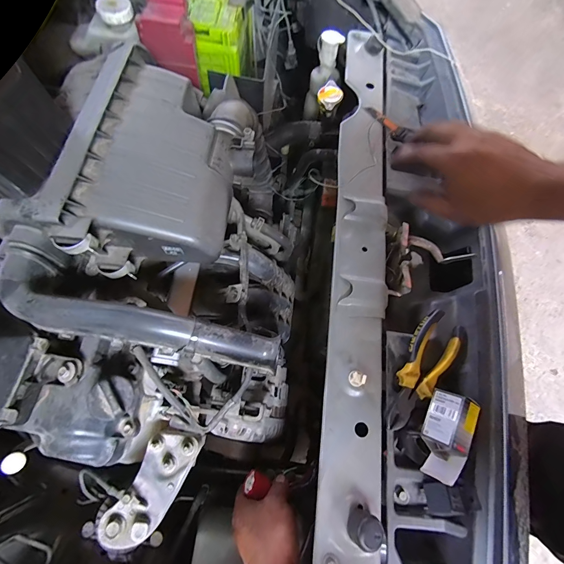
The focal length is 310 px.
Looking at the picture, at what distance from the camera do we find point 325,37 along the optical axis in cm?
57.2

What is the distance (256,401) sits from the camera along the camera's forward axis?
477mm

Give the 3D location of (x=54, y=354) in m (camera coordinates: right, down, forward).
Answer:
(-0.259, 0.082, 0.355)

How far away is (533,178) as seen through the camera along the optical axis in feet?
0.981

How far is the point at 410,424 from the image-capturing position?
365 mm

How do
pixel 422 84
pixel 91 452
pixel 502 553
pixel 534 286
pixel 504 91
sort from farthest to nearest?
1. pixel 504 91
2. pixel 534 286
3. pixel 422 84
4. pixel 91 452
5. pixel 502 553

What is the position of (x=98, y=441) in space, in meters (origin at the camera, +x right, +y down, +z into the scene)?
(-0.217, 0.188, 0.369)

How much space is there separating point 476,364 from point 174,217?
0.395 meters

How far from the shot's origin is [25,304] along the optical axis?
12.24 inches

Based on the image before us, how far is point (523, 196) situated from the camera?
30.8 centimetres

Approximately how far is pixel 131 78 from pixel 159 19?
0.129 meters

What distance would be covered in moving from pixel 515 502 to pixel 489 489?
0.121ft

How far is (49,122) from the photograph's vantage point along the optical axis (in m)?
0.312

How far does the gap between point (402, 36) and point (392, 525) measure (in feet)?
2.709

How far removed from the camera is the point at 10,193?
29.0cm

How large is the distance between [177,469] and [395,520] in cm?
27.8

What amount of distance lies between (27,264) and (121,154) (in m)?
0.155

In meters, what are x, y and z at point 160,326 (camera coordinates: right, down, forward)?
(-0.124, 0.045, 0.320)

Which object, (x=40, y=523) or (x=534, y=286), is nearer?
(x=40, y=523)

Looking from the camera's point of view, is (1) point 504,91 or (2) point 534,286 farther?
(1) point 504,91

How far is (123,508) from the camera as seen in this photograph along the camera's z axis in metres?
0.390

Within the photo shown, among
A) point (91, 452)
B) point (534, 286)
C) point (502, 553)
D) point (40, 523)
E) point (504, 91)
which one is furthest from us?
point (504, 91)

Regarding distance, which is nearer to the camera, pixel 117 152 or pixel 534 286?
pixel 117 152
